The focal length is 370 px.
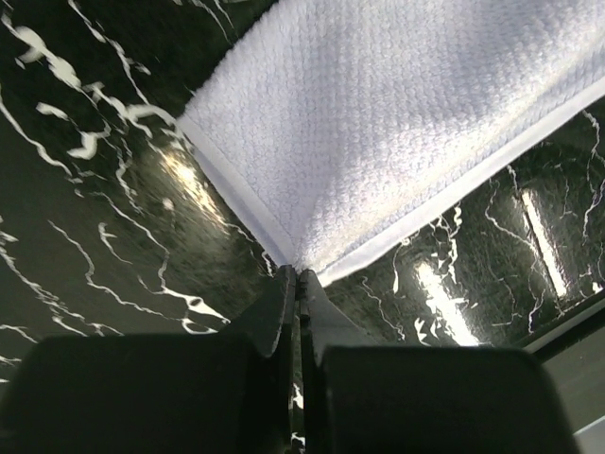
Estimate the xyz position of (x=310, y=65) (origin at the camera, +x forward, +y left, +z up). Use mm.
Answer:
(182, -3, 82)

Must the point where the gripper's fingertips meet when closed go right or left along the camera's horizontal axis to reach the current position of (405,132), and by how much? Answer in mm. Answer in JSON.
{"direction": "right", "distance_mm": 54}

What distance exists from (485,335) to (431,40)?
224 millimetres

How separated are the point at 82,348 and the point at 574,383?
42.3 centimetres

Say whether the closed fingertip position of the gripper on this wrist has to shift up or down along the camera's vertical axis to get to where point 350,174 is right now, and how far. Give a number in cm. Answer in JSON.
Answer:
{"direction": "up", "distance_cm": 4.8}

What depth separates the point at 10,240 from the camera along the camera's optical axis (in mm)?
194

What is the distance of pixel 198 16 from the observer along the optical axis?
0.169 m

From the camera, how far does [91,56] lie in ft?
0.549

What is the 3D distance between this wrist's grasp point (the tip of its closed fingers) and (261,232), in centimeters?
7.1

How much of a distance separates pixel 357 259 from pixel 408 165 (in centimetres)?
6.8

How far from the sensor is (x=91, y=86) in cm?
17.2

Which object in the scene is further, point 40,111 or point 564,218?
point 564,218

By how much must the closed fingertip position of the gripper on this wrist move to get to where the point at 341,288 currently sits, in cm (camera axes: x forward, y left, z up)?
(9.7, -2.7, -1.9)

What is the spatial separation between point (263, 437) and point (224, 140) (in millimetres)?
157

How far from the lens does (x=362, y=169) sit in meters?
0.189

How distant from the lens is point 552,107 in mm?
211

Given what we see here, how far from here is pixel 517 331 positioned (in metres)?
0.297

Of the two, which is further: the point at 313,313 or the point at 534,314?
the point at 534,314

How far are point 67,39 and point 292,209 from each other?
0.426ft

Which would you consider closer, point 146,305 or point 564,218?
point 146,305

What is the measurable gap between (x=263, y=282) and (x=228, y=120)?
0.331 ft

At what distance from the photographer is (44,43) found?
6.39 inches

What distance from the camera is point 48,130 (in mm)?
176

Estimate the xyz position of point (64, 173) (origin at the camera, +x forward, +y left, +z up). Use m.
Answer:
(0.186, 0.122, 0.029)

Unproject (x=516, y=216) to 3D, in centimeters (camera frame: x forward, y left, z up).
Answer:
(24.9, -14.5, 1.0)

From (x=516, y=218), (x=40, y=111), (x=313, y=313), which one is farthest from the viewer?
(x=516, y=218)

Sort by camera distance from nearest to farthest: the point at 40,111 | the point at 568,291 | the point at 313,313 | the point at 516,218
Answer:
1. the point at 313,313
2. the point at 40,111
3. the point at 516,218
4. the point at 568,291
